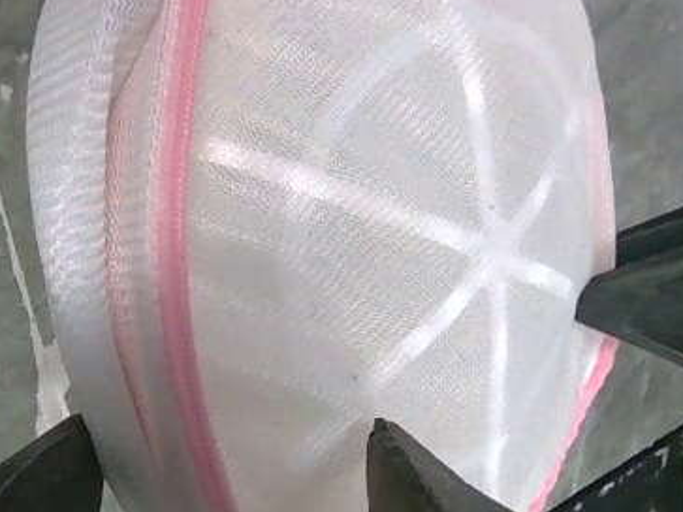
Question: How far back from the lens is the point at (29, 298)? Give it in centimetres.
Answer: 19.1 centimetres or so.

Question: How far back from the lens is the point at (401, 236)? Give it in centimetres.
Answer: 15.5 centimetres or so.

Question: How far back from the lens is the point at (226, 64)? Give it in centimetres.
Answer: 13.3 centimetres or so.

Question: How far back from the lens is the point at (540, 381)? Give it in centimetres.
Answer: 18.8 centimetres or so.

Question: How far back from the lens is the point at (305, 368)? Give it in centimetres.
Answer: 14.5 centimetres or so.

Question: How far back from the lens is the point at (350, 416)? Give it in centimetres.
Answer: 15.1 centimetres or so.

